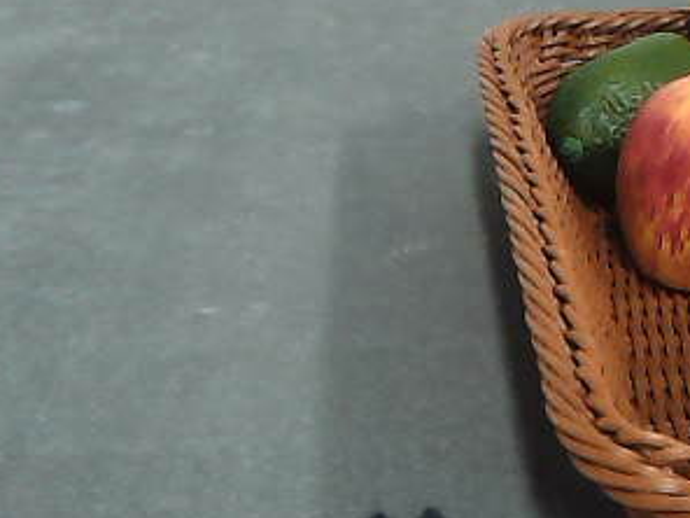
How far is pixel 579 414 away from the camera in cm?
22.4

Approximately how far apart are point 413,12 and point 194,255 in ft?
0.975

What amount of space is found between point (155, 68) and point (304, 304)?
9.70 inches

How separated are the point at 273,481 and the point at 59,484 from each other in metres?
0.059

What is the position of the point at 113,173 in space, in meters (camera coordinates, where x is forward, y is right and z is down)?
(0.465, -0.100, -0.037)

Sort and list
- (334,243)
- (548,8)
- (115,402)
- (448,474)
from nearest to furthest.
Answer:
(448,474)
(115,402)
(334,243)
(548,8)

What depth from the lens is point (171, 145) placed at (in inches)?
19.16

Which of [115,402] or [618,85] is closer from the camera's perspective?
[115,402]

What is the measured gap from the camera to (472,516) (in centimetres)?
28.1

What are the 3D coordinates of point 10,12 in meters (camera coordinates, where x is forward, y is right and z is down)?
(0.668, -0.204, -0.150)

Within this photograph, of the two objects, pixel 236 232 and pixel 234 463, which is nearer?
pixel 234 463

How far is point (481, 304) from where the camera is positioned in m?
0.368

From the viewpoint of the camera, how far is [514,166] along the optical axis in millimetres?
326

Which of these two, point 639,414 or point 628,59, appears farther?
point 628,59

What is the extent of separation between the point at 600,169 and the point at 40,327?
0.668 ft

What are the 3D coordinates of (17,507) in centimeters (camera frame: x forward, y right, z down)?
(29.2, -8.9, 6.8)

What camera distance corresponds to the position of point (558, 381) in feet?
0.776

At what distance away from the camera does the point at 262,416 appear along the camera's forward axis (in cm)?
32.1

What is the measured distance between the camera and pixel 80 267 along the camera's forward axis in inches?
15.66

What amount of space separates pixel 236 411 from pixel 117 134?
216 mm

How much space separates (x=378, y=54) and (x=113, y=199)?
201mm

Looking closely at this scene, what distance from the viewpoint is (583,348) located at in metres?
0.243

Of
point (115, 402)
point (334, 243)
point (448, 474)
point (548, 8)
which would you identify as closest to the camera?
point (448, 474)
